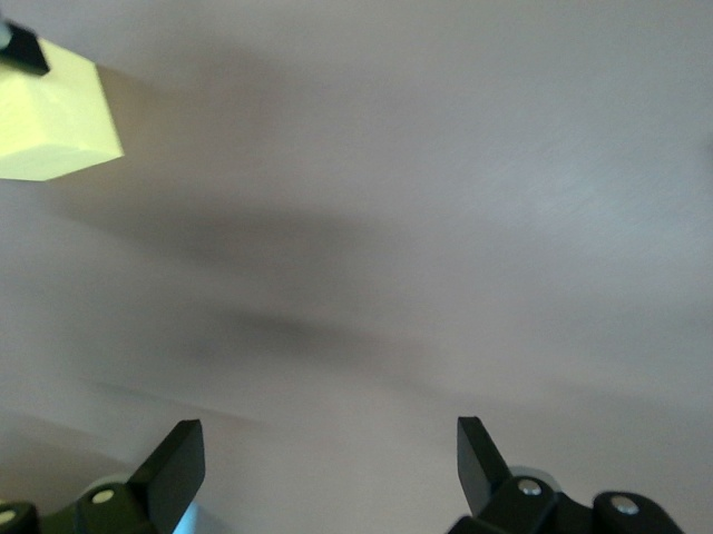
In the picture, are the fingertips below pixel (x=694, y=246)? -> yes
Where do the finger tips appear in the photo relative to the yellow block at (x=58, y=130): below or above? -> below
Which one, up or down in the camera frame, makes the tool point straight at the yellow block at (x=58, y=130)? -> up
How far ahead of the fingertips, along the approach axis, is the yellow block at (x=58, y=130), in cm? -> 8.1 centimetres
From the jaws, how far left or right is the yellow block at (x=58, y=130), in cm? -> left: 14.9 centimetres
